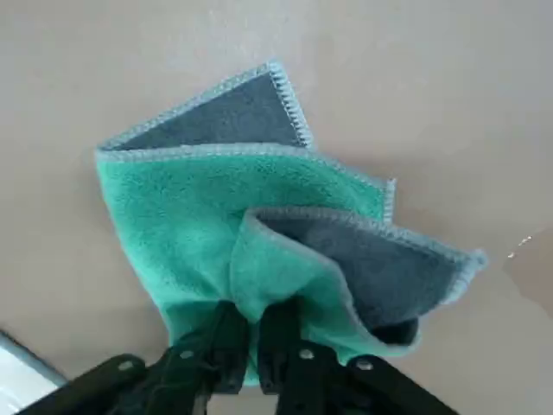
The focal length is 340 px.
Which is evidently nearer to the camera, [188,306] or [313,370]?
[313,370]

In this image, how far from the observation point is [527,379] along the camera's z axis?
197mm

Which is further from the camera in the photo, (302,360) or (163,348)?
(163,348)

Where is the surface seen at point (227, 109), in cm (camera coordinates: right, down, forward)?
(-2.3, -4.5, 14.8)

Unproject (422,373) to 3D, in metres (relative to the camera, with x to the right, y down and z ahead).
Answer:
(0.084, 0.095, 0.193)

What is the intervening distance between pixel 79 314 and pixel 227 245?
9.6 cm

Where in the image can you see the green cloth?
(259, 225)

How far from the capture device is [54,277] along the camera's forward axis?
171 millimetres

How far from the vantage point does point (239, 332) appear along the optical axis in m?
0.117

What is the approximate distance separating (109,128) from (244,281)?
93 millimetres

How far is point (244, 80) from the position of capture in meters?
0.147

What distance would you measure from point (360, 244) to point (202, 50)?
11.1 cm

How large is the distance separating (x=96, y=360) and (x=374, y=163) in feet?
0.604

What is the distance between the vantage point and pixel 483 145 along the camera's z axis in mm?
159

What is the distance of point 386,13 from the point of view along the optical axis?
0.466ft

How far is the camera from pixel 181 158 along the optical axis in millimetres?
146

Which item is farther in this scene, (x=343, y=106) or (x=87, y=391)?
(x=343, y=106)

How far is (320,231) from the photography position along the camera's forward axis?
153 mm
